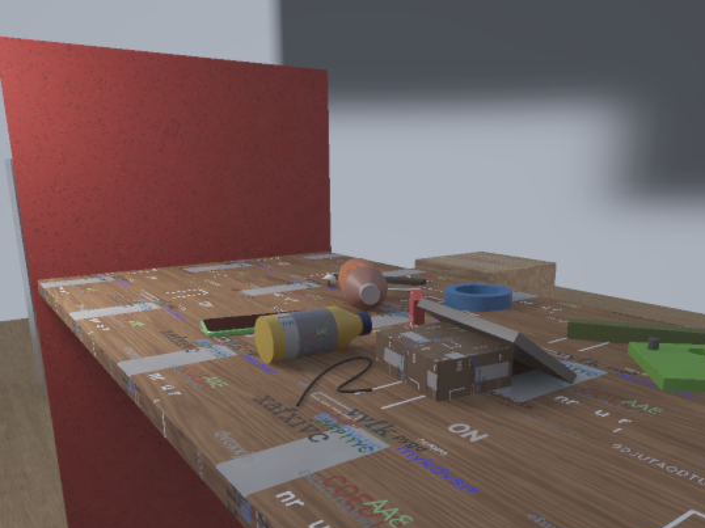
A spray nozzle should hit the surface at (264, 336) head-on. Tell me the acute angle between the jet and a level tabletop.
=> around 1°
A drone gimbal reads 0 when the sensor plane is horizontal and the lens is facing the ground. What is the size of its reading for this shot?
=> around 81°
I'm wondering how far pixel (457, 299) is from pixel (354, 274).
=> around 6.7 in
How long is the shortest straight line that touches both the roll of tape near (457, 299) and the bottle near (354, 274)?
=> around 3.9 in
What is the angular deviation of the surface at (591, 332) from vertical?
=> around 1°
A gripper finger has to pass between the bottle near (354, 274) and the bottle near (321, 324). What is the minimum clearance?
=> around 4.9 in
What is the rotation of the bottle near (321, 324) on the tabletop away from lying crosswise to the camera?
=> around 31°
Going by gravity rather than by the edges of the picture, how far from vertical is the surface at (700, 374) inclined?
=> around 89°
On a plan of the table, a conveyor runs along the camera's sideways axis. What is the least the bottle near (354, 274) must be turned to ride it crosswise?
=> around 7°
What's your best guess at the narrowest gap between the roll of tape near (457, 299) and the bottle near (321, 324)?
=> around 9.2 in
